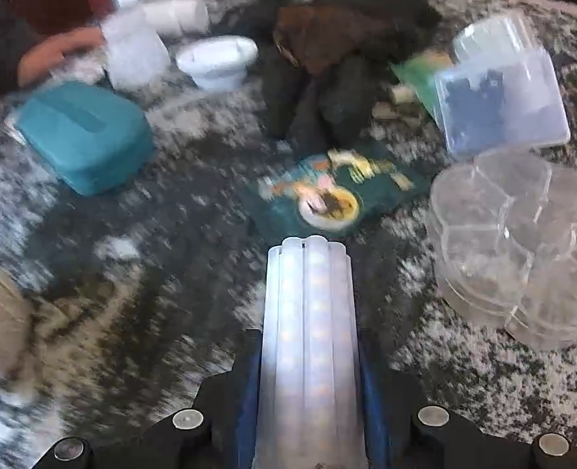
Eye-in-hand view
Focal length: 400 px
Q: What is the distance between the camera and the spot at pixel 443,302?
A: Somewhere near 16.0 centimeters.
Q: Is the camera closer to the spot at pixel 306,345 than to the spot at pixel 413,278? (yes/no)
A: yes
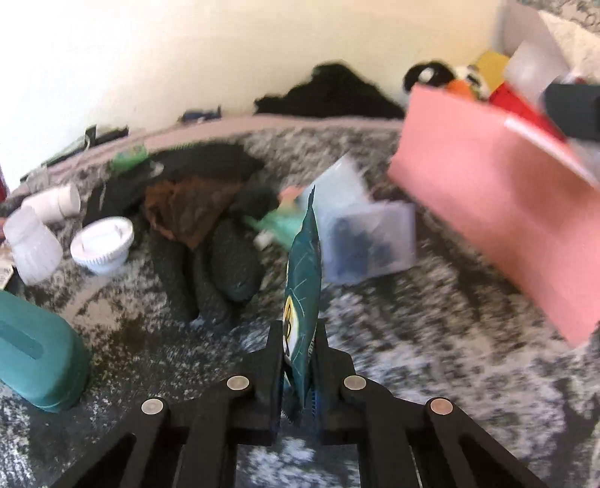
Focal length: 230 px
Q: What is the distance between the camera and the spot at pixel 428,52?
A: Somewhere near 61.6 centimeters.
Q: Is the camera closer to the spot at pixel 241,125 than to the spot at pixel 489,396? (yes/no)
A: no
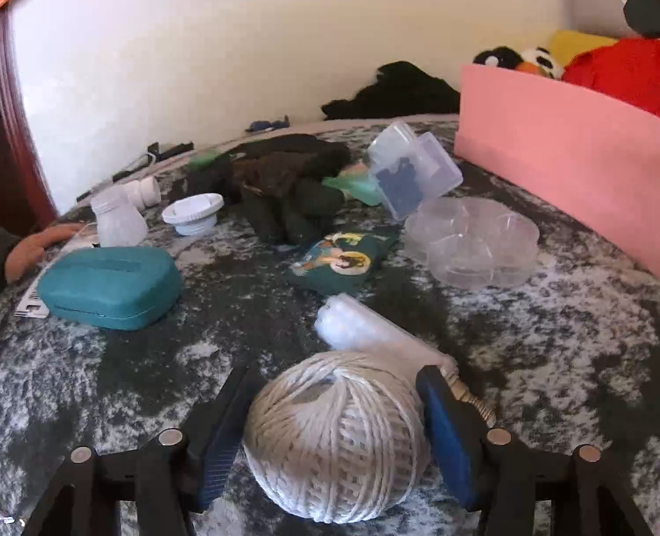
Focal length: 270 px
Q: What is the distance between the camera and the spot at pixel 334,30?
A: Somewhere near 61.9 centimeters.
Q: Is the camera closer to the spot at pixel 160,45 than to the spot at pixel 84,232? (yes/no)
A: no
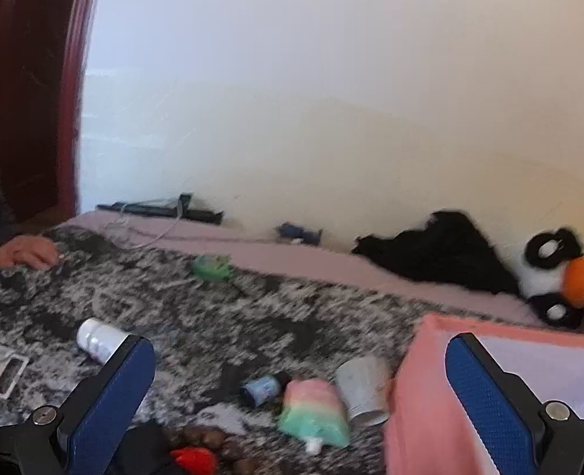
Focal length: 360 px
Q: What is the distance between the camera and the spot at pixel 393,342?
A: Somewhere near 46.8 centimeters.
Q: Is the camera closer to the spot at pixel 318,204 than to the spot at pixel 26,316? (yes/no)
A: no
